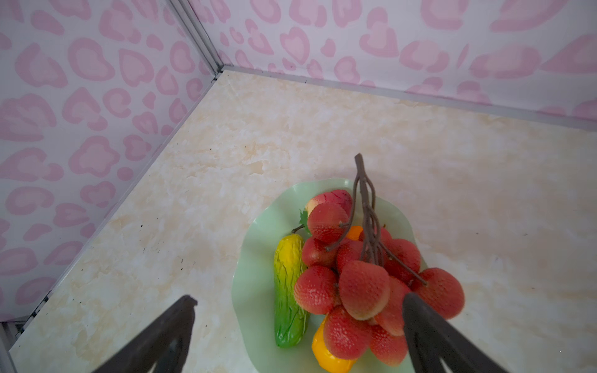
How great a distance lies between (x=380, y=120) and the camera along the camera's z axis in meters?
0.380

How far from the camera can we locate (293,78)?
19.78 inches

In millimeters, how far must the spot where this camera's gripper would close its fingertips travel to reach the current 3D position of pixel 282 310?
172

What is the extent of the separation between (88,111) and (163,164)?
0.171m

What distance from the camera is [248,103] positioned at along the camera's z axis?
1.629 ft

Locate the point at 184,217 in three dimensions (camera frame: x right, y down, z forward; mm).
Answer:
(-217, 55, 404)

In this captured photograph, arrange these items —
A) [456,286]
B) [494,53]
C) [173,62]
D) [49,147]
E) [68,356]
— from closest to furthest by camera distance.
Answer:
[456,286] < [494,53] < [68,356] < [49,147] < [173,62]

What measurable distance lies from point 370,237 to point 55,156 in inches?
23.90

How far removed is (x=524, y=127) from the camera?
310 mm

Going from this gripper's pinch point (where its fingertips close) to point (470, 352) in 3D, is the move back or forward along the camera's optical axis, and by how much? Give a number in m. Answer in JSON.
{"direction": "back", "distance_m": 0.033}

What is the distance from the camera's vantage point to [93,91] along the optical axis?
438 millimetres

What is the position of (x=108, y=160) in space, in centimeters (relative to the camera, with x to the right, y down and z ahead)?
(-44.7, -5.7, 49.5)

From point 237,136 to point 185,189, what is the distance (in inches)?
5.89

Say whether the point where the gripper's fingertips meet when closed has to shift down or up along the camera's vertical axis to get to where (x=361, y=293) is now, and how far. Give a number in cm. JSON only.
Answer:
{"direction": "down", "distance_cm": 2.0}

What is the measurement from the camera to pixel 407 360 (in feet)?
0.636

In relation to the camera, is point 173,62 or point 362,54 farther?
point 173,62

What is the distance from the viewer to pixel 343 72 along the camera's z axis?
44.8 cm

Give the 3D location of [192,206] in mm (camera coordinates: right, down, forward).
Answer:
(-205, 36, 411)

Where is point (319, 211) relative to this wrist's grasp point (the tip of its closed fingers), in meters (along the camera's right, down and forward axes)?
(0.023, -0.028, 0.109)

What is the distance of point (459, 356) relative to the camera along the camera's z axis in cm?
6.1

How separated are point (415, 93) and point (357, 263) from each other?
0.379 m

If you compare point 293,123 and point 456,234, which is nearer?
point 456,234

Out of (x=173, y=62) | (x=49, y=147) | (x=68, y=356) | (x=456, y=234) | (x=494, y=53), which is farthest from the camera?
(x=173, y=62)

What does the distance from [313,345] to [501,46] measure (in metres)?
0.437

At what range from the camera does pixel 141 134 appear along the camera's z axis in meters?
0.535

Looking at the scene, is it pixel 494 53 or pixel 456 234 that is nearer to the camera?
pixel 456 234

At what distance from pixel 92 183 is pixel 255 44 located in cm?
48.9
